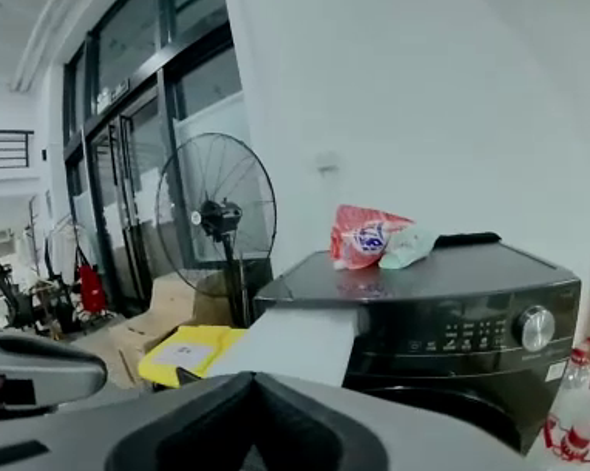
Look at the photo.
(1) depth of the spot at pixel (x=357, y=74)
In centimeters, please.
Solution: The camera is 100.0 cm from the spot at pixel (x=357, y=74).
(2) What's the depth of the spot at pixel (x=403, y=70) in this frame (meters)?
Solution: The spot at pixel (x=403, y=70) sits about 0.925 m away.
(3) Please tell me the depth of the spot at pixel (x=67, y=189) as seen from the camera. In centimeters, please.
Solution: The camera is 273.3 cm from the spot at pixel (x=67, y=189).
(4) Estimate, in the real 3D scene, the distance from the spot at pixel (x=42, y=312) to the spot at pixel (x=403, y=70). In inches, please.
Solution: I'd say 161.2 in.
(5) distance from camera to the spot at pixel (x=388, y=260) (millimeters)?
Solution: It's roughly 522 mm from the lens.
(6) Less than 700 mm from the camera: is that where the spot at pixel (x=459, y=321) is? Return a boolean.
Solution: true
